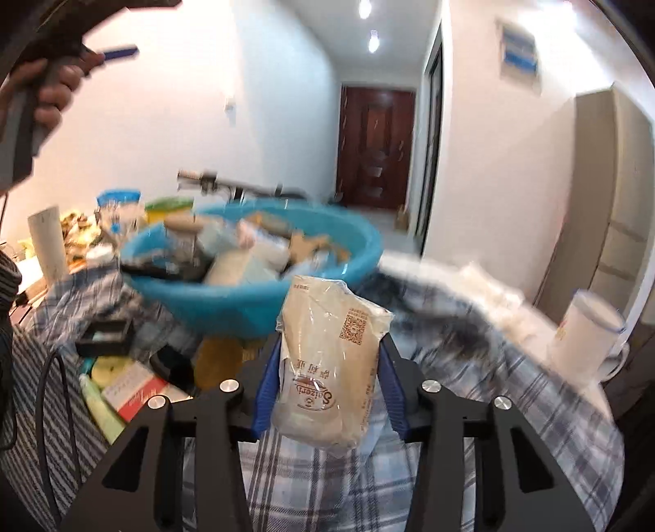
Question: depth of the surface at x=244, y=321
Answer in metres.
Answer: approximately 0.215 metres

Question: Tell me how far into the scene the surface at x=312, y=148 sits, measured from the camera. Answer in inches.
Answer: approximately 105.4 inches

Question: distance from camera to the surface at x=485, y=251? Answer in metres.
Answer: approximately 1.365 metres

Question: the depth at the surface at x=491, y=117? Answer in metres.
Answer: approximately 1.022 metres

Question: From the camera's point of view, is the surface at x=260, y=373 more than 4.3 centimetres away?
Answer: yes

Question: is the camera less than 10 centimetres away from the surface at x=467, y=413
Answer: yes

